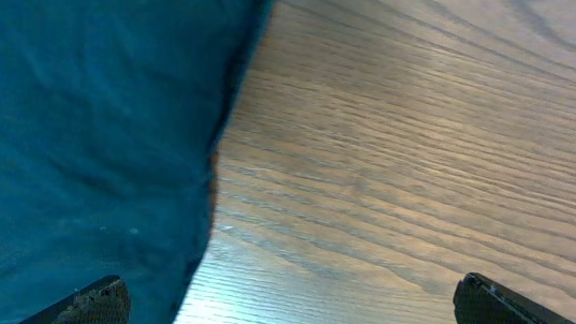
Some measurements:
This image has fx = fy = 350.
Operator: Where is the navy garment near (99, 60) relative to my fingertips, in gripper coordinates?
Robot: left by 4.1 in, up by 1.7 in, forward by 4.8 in
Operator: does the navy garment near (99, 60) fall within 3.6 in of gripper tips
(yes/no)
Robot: no
